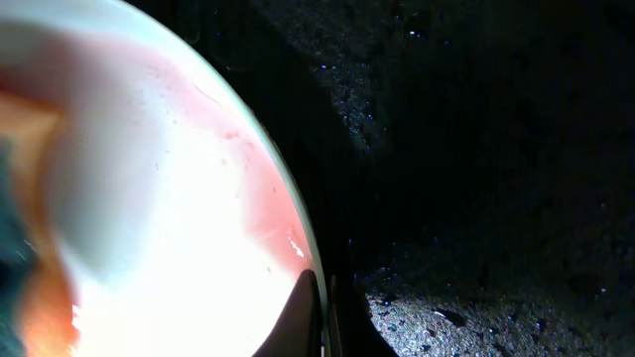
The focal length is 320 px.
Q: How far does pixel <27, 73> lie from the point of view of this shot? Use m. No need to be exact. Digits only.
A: 0.12
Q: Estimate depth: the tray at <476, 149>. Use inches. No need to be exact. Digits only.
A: 3
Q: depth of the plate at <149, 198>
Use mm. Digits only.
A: 119
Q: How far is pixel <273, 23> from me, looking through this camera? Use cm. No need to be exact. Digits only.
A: 9
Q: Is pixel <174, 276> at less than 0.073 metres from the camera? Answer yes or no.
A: No
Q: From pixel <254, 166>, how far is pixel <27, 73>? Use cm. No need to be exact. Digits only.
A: 10
